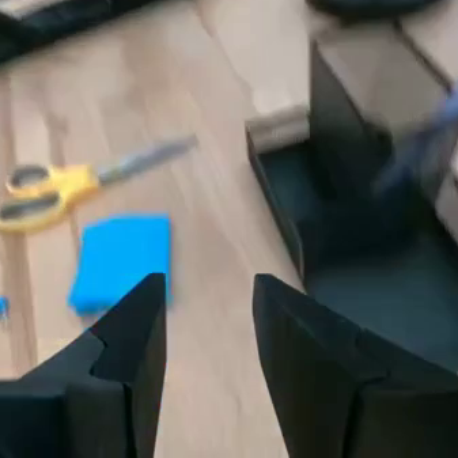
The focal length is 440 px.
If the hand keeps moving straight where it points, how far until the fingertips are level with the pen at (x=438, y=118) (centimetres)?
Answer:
13.5
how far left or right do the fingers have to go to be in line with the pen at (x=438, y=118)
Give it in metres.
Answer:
right 0.132
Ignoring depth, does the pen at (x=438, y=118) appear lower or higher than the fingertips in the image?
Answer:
higher
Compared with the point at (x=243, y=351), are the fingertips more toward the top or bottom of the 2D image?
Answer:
top
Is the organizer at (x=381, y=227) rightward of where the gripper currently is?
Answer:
yep
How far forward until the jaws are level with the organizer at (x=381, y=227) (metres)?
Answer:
0.177
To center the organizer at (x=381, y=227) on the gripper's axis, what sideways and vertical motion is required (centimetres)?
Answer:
right 13.5 and down 5.5
